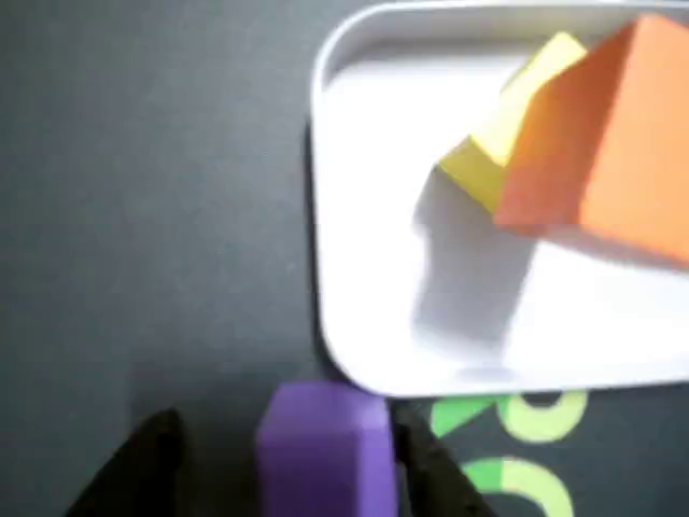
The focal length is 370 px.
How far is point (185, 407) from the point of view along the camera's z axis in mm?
112

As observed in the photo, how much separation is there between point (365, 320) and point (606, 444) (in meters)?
0.08

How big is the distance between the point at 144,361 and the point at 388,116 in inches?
3.87

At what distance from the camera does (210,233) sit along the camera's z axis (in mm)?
107

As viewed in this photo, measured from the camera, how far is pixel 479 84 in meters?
0.10

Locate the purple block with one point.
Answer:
(323, 451)

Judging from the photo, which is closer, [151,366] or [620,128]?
[620,128]

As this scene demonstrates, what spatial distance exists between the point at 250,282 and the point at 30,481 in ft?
0.30

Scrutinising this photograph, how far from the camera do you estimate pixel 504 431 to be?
0.11 m

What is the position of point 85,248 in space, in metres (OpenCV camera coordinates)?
(-0.072, -0.004, 0.105)

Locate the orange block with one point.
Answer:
(603, 150)

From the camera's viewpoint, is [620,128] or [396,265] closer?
[620,128]

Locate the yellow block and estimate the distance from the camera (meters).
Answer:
(507, 120), 0.073 meters

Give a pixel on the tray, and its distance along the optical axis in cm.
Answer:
(366, 215), 10.6 cm

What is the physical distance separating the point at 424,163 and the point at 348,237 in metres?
0.03

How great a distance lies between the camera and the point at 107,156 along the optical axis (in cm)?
10.4

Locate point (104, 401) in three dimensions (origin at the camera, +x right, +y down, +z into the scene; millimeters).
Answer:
(-69, 40, 109)

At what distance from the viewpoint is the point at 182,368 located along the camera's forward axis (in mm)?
110

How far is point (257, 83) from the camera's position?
0.10 meters

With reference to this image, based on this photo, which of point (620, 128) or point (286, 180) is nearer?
point (620, 128)

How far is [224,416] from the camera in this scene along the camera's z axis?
0.11 meters
